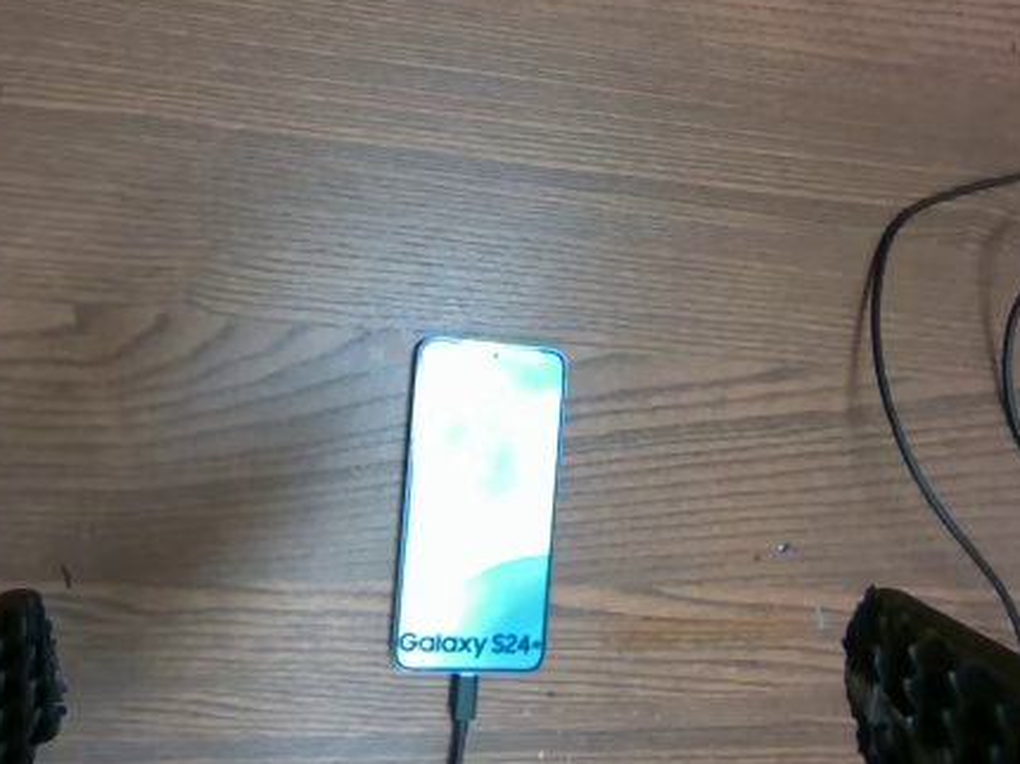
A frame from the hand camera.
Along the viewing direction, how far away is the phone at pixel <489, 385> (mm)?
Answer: Somewhere near 374 mm.
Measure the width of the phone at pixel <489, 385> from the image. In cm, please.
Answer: roughly 7.4 cm
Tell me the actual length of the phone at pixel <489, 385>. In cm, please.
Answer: About 15.8 cm, I think.
